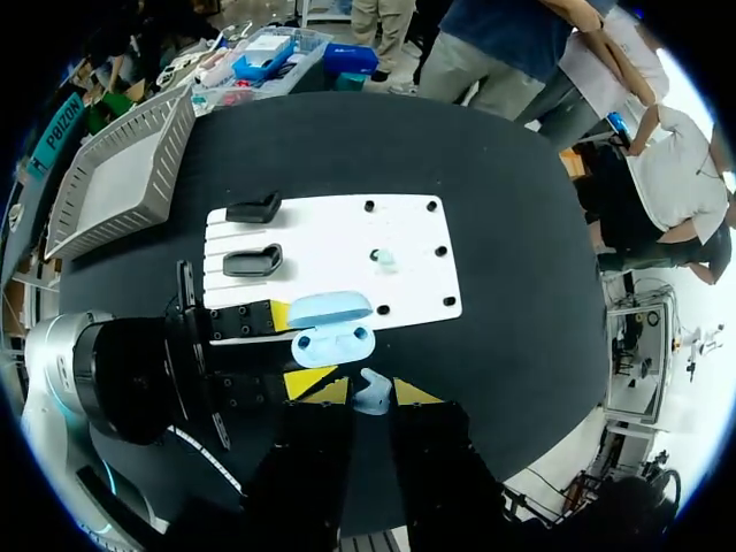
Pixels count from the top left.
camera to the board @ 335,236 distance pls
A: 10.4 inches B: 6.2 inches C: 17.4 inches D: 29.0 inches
A
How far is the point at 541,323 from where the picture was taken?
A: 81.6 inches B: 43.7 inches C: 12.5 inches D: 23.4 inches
C
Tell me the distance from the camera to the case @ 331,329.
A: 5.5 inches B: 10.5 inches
A
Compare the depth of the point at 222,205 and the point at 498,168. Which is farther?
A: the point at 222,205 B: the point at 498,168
B
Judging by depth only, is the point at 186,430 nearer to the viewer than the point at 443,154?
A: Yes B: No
A
